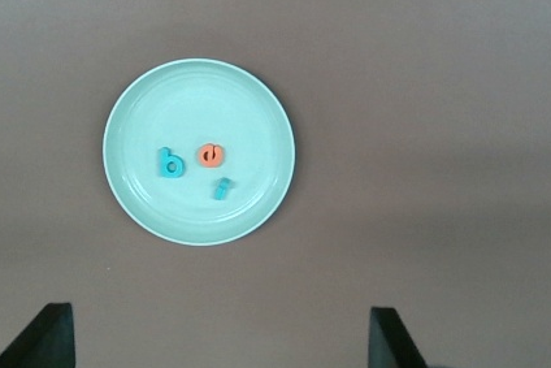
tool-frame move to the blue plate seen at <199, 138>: 4.9 cm left; 1.2 cm up; 37.5 cm forward
